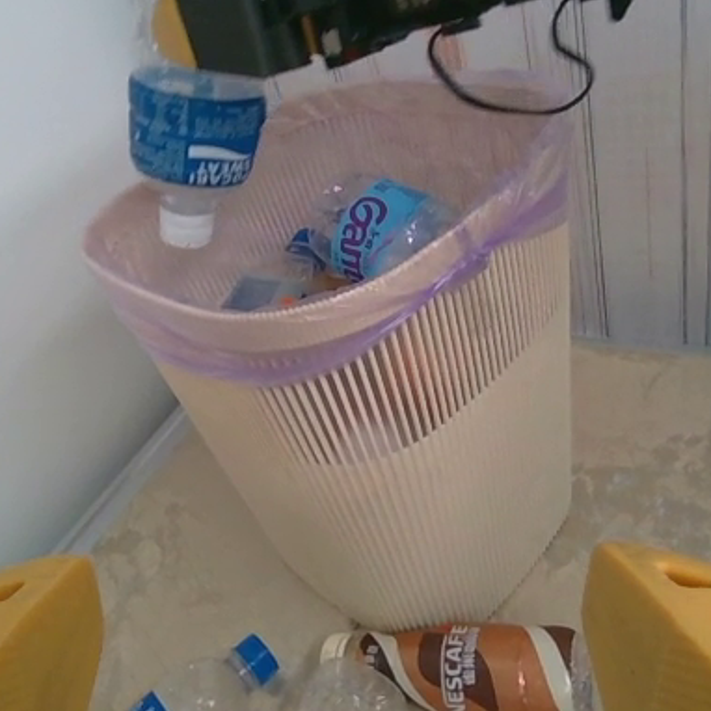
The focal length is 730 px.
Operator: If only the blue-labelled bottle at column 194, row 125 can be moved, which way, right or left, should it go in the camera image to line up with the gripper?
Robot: right
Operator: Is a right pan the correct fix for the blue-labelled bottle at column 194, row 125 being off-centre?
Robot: no
